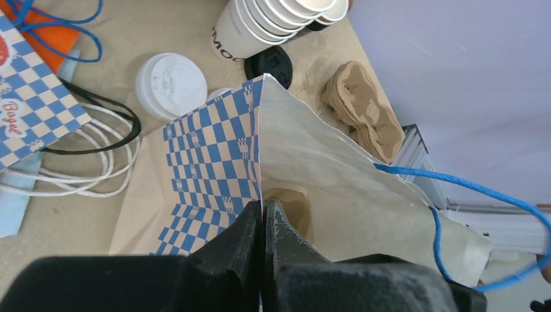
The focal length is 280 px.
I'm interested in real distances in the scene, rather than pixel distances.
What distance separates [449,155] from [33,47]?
2.768ft

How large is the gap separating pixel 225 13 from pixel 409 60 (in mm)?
471

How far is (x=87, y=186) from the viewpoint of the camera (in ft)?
1.011

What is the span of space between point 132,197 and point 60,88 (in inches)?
5.38

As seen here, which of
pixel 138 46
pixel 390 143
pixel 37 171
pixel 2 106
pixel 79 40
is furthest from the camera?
pixel 390 143

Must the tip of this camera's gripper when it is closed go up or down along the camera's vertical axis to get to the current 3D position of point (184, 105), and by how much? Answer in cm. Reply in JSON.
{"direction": "up", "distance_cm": 9.4}

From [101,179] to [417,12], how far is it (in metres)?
0.633

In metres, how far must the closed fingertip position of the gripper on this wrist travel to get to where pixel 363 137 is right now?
0.433

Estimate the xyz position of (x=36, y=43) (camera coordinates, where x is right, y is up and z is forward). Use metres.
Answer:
(-0.243, 0.116, 0.277)

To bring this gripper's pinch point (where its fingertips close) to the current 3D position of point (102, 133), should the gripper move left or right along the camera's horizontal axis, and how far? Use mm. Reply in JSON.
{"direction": "left", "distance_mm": 195}

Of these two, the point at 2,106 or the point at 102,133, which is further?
the point at 102,133

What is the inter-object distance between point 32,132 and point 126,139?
8.1 centimetres

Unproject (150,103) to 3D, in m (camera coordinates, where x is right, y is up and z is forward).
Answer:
(-0.159, 0.068, 0.341)

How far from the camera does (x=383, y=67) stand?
2.270 feet

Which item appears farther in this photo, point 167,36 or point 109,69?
point 167,36

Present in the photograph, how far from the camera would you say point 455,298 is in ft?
0.520

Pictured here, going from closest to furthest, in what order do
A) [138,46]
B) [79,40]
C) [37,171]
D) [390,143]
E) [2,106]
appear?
[2,106], [37,171], [79,40], [138,46], [390,143]

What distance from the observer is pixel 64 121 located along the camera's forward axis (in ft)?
0.917

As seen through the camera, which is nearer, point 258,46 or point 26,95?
point 26,95

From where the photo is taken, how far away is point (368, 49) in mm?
678

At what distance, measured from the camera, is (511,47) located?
0.507 meters

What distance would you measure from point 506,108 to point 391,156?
269mm

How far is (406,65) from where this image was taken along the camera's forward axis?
2.151 feet

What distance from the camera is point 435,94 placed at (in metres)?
0.658

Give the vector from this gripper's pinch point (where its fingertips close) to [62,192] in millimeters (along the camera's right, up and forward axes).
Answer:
(-224, -11, 147)

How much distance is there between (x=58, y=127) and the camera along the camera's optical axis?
0.277 metres

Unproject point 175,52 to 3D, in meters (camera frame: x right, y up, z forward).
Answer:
(-0.144, 0.147, 0.385)
